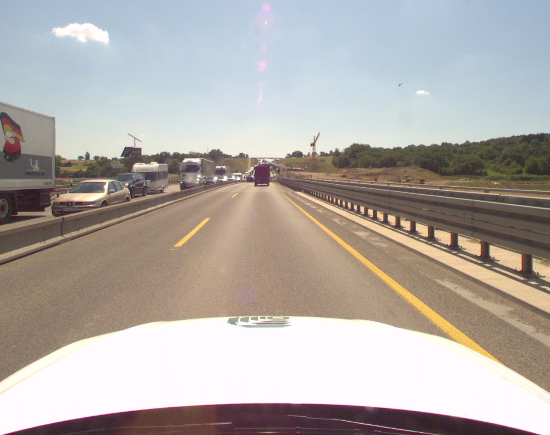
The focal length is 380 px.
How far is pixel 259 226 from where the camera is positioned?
11.4m

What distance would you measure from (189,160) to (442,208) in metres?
47.1

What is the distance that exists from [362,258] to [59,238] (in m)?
6.63

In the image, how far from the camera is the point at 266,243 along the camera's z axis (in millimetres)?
8602

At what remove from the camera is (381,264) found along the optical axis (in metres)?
6.60

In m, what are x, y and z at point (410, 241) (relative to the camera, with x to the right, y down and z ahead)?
(2.87, 0.47, 8.44)

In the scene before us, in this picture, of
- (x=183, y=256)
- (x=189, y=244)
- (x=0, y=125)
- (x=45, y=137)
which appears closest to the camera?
(x=183, y=256)

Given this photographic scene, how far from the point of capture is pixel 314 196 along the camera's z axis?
82.6ft

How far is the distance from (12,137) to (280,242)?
1001 cm

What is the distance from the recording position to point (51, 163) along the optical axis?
1454 centimetres

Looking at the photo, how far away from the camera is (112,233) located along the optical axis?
1006 cm

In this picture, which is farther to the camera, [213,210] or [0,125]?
[213,210]

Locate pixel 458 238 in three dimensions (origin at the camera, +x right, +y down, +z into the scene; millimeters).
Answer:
(3591, 373, 7856)

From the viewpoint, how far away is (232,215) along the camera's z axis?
48.1 feet

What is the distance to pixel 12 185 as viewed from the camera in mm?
12277

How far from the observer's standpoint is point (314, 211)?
15.6 metres

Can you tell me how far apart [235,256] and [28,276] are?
3368mm

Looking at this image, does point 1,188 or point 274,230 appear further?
point 1,188

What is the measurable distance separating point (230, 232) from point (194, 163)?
1694 inches

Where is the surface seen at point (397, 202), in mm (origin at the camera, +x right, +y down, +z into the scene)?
(3106, -414, 9998)

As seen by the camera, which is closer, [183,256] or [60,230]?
[183,256]

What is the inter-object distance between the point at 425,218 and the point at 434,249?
1.07m

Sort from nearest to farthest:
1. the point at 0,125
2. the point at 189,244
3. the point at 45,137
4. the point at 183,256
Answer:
the point at 183,256 < the point at 189,244 < the point at 0,125 < the point at 45,137
